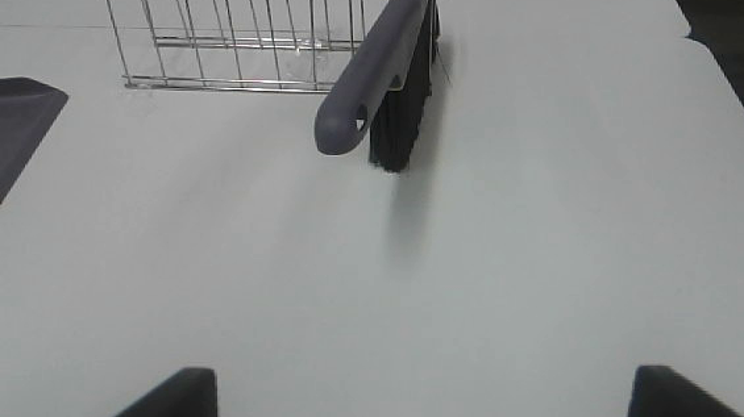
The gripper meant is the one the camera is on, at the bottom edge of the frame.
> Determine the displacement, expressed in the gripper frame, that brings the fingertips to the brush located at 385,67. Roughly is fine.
2 centimetres to the left, 2 centimetres up, 35 centimetres forward.
